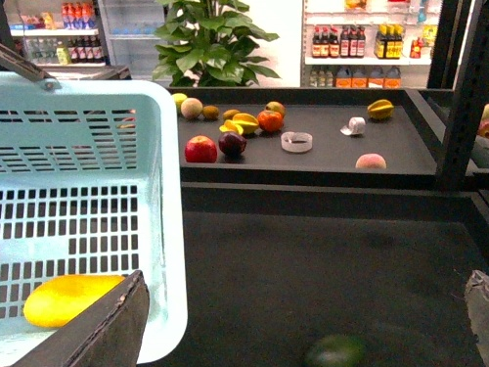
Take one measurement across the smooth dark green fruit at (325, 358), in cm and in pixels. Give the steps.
Physical span ≈ 8.1 cm
Opposite edges: (304, 358), (362, 358)
Apparent span = 362 − 304 = 58 px
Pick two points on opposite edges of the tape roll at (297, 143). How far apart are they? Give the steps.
Physical span ≈ 9.9 cm
Opposite edges: (281, 141), (312, 141)
Apparent span = 312 − 281 = 31 px
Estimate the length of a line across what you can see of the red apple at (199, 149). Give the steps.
Physical span ≈ 9.1 cm
Opposite edges: (185, 149), (216, 149)
Apparent span = 216 − 185 = 31 px
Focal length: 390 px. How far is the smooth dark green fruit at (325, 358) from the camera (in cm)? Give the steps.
Distance = focal length × physical span ÷ apparent span = 390 × 8.1 ÷ 58 = 54.5 cm
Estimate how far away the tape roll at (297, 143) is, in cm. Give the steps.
Distance = focal length × physical span ÷ apparent span = 390 × 9.9 ÷ 31 = 124.5 cm
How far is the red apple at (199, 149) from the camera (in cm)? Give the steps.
Distance = focal length × physical span ÷ apparent span = 390 × 9.1 ÷ 31 = 114.5 cm
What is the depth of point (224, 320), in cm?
64.6
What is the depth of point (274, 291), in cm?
70.1
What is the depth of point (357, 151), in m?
1.197
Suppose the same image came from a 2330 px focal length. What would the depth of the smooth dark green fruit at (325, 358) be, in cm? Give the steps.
Distance = focal length × physical span ÷ apparent span = 2330 × 8.1 ÷ 58 = 325.4 cm
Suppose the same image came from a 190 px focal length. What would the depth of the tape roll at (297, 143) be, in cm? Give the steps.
Distance = focal length × physical span ÷ apparent span = 190 × 9.9 ÷ 31 = 60.7 cm
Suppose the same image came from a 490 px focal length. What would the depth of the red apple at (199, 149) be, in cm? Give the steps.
Distance = focal length × physical span ÷ apparent span = 490 × 9.1 ÷ 31 = 143.8 cm
